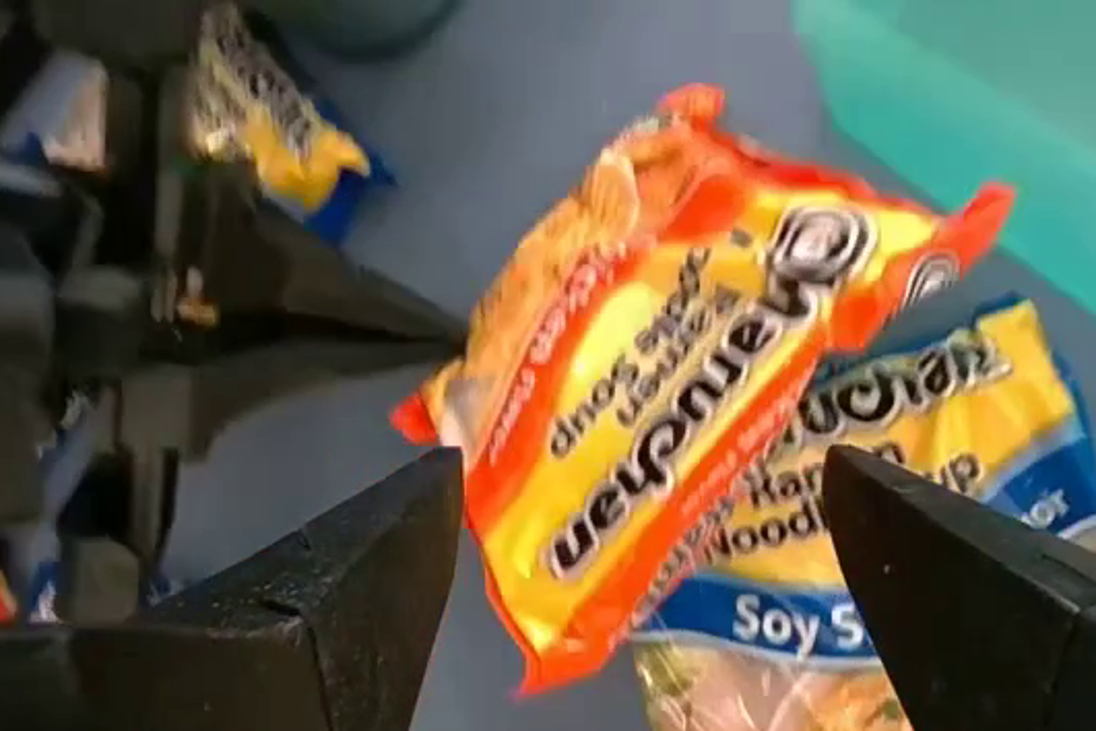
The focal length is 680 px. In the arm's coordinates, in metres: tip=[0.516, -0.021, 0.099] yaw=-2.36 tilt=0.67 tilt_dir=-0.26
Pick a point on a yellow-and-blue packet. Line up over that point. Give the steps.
Yellow-and-blue packet: at (783, 542)
Spot straight below the gripper: (702, 489)
Gap right in the image ≈ 0.011 m
Gap up in the image ≈ -0.011 m
Image right, in the arm's axes = (cos(yaw), sin(yaw)) = (cos(-2.36), sin(-2.36)) = (-0.710, -0.704)
Image up, in the arm's axes = (-sin(yaw), cos(yaw)) = (0.704, -0.710)
Move = gap right · image right + gap up · image up = 0.011 · (-0.710, -0.704) + (-0.011) · (0.704, -0.710) = (-0.016, 0.000) m
New position = tip + move = (0.516, -0.021) + (-0.016, 0.000) = (0.500, -0.021) m
Distance to move = √((-0.016)² + 0.000²) = 0.016 m
Lined up already (within 0.02 m)? 0.016 < 0.02, so yes
